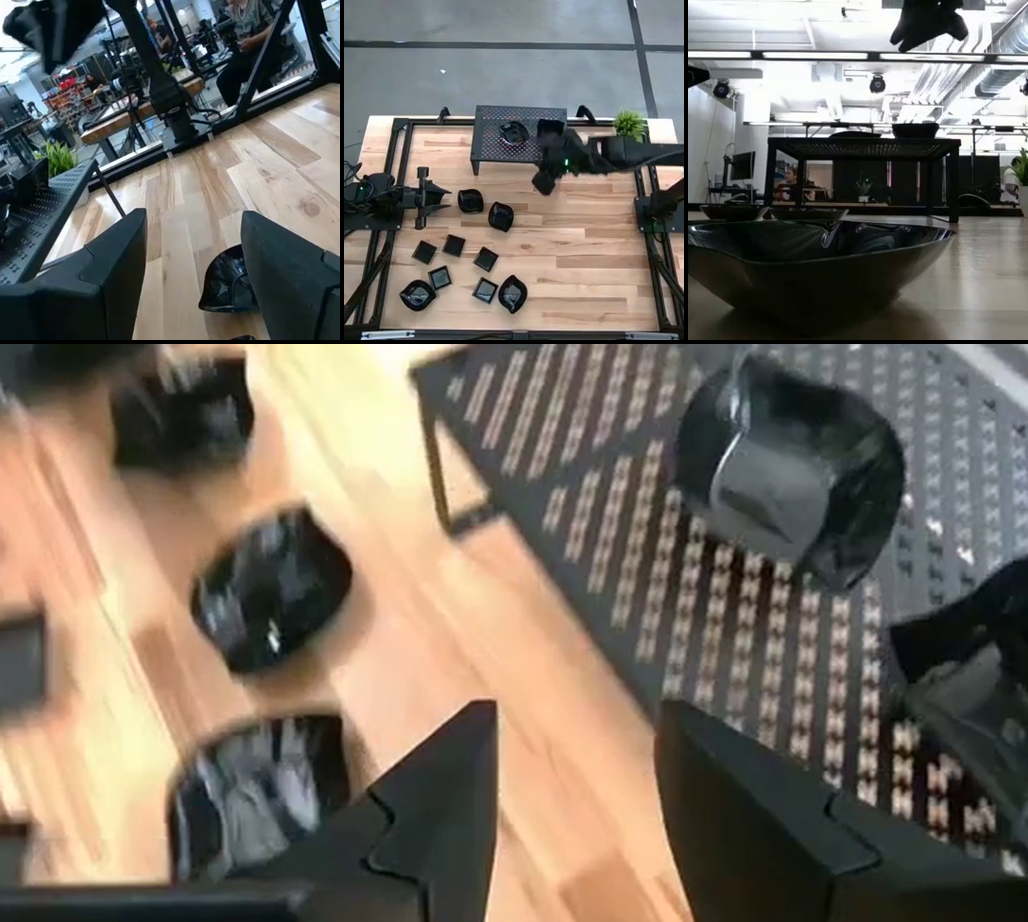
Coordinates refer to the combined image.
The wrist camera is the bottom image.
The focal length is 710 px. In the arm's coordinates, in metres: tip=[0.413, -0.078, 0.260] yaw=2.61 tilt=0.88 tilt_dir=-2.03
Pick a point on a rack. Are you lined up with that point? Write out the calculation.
Rack: pixel (620, 491)
Spot straight below the gripper: (586, 914)
Offset right in the image ≈ 0.020 m
Offset up in the image ≈ 0.142 m
Image right, in the arm's axes = (cos(yaw), sin(yaw)) = (cos(2.61), sin(2.61)) = (-0.862, 0.507)
Image up, in the arm's axes = (-sin(yaw), cos(yaw)) = (-0.507, -0.862)
Move = offset right * image right + offset up * image up = 0.020 * (-0.862, 0.507) + 0.142 * (-0.507, -0.862) = (-0.089, -0.112) m
Goal = tip + move = (0.413, -0.078) + (-0.089, -0.112) = (0.324, -0.190) m
Distance to move = sqrt((-0.089)^2 + (-0.112)^2) = 0.143 m
Lined up (within 0.02 m)? 0.143 >= 0.02, so no
